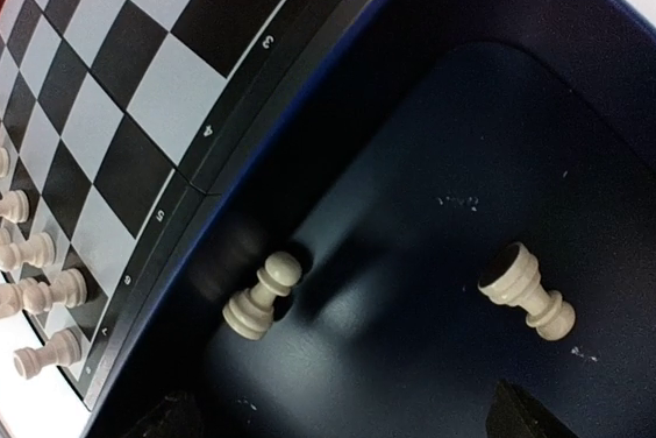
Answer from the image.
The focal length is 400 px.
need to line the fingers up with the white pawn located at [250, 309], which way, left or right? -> Left.
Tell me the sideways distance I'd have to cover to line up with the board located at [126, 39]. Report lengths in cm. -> It's 7.8cm to the left.
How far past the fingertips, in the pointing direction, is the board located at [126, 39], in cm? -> Roughly 7.7cm ahead of the tips.
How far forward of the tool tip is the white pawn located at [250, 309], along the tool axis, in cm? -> The white pawn located at [250, 309]: 3.0cm.
